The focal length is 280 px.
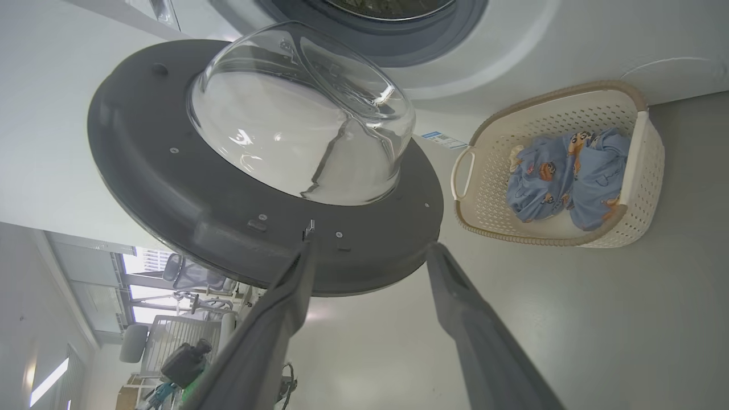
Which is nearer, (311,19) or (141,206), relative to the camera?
(141,206)

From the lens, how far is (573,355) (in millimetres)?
450

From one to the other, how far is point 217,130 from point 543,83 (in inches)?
18.14

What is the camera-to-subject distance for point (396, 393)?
0.81 m

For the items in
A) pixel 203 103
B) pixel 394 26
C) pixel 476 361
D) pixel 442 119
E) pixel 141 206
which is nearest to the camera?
pixel 476 361

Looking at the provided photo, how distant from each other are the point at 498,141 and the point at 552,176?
0.454ft

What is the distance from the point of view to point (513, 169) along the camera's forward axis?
534mm

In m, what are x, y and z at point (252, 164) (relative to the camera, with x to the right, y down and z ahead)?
(-0.113, -0.063, 0.285)

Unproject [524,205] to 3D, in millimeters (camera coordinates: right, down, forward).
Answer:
(297, -39, 513)

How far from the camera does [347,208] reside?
1.025 ft

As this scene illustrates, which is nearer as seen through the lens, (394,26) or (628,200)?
(628,200)

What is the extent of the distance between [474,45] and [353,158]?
10.60 inches

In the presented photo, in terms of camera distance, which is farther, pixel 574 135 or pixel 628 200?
pixel 574 135

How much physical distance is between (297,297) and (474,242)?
2.232 ft

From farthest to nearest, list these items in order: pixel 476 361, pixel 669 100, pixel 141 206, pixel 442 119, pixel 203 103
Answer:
pixel 442 119 → pixel 669 100 → pixel 203 103 → pixel 141 206 → pixel 476 361

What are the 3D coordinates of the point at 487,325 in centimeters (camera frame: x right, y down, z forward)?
(3.2, 2.5, 7.1)

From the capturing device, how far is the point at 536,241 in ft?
1.32

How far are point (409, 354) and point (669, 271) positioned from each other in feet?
1.97

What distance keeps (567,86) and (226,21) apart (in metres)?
0.56

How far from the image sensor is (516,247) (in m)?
0.59

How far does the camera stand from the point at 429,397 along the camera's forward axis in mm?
689

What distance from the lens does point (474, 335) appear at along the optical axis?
0.235 ft

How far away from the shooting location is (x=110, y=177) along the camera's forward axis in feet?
0.76
